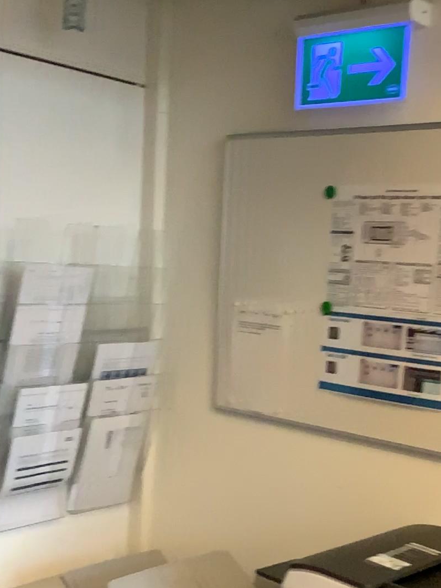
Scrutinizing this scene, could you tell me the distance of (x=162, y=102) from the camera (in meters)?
2.58

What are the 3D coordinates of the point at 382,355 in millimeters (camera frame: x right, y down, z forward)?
(378, 144, 2041)

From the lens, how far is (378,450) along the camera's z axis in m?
2.06

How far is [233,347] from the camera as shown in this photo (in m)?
2.37

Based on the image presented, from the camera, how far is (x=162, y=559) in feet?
8.20

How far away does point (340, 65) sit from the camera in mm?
2107

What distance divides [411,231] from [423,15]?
0.48m

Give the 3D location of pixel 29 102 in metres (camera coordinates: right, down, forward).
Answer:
(-0.49, -0.49, 2.36)

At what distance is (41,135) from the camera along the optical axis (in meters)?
2.39

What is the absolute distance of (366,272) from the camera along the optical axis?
207 cm

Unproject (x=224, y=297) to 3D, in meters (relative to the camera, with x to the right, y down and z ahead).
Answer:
(0.01, 0.01, 2.40)

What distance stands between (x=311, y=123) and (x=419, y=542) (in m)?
1.05

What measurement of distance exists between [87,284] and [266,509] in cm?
79

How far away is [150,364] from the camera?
2594 mm

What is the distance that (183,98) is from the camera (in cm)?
252
